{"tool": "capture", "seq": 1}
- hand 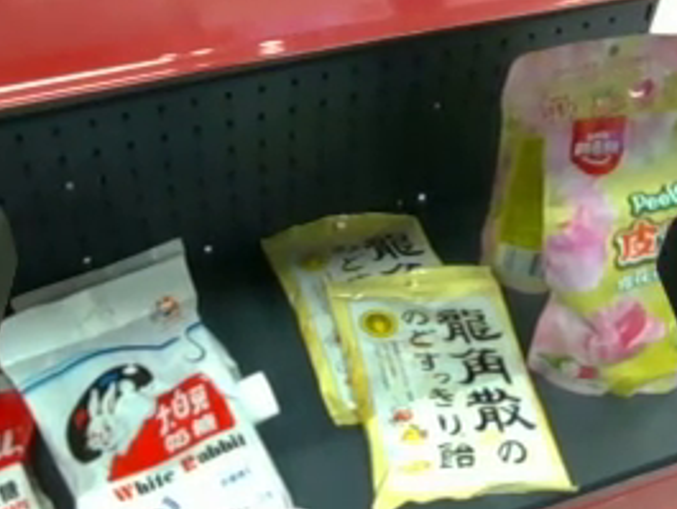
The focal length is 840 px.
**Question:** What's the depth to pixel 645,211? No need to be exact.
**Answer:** About 54 centimeters

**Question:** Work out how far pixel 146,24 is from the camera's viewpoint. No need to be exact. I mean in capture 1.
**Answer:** About 20 centimeters

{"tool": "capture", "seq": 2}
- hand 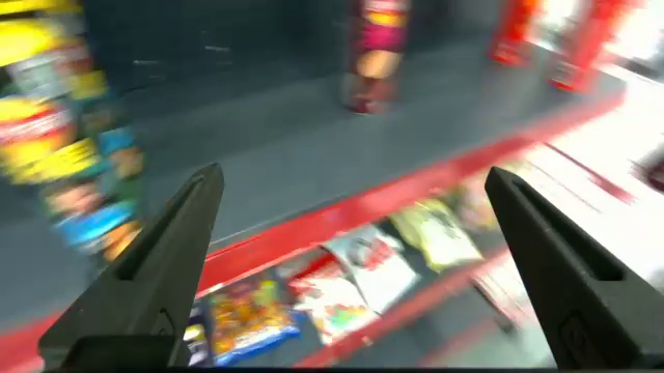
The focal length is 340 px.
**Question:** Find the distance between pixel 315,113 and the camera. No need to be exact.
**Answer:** About 54 centimeters

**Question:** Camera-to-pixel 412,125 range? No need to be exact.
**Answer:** About 51 centimeters

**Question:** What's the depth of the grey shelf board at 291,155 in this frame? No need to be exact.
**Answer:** About 46 centimeters

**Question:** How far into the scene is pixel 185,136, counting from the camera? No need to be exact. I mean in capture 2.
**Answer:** About 50 centimeters

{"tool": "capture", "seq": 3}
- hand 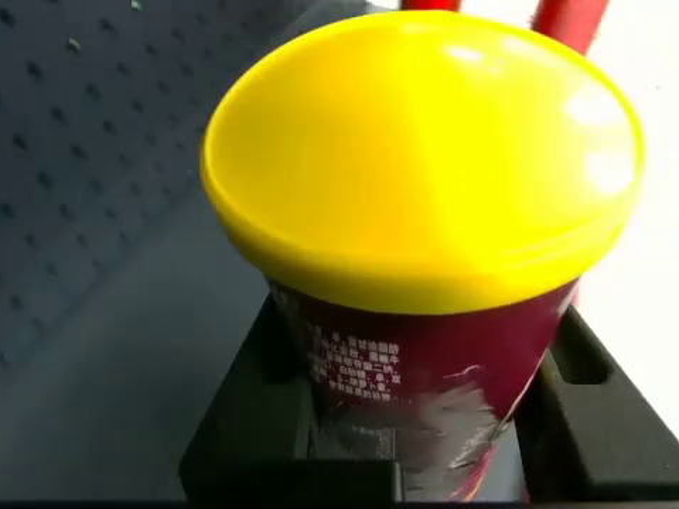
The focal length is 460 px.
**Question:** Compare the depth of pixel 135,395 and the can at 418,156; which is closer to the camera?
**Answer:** The can at 418,156

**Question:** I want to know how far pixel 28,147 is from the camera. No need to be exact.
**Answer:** About 27 centimeters

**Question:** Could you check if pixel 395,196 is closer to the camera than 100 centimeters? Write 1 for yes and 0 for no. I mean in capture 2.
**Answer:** 1

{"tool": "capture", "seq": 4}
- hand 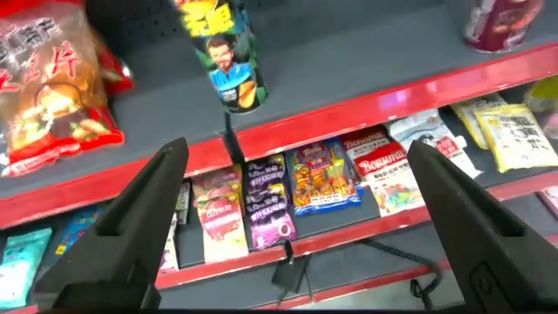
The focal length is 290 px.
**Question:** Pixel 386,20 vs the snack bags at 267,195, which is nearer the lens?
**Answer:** Pixel 386,20

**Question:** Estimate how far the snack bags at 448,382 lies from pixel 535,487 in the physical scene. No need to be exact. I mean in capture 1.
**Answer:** About 9 centimeters

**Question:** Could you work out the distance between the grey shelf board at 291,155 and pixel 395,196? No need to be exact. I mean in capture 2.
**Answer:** About 15 centimeters

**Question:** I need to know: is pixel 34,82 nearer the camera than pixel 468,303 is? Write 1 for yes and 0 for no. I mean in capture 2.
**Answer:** 1

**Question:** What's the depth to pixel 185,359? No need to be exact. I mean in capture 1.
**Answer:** About 56 centimeters

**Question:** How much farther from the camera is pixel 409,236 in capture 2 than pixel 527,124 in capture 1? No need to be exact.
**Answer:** 30 centimeters

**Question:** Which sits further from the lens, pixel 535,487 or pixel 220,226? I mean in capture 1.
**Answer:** Pixel 220,226

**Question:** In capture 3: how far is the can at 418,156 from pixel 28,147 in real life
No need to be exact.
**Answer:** About 28 centimeters

